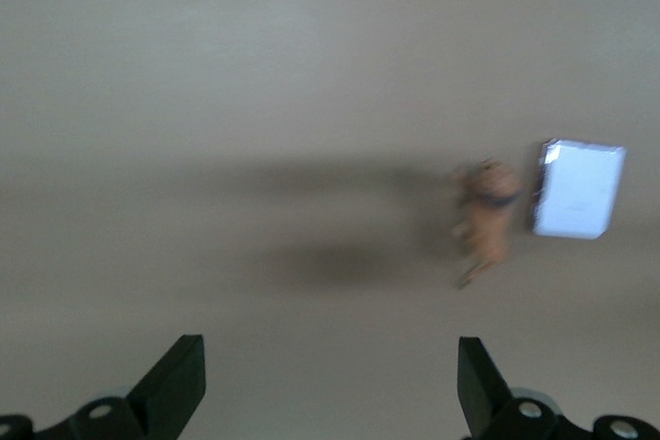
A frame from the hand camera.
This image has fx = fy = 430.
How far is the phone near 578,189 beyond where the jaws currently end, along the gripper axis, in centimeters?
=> around 24 centimeters
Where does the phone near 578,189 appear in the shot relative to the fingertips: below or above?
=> above
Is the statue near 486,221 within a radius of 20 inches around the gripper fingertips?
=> yes
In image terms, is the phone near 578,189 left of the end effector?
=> no
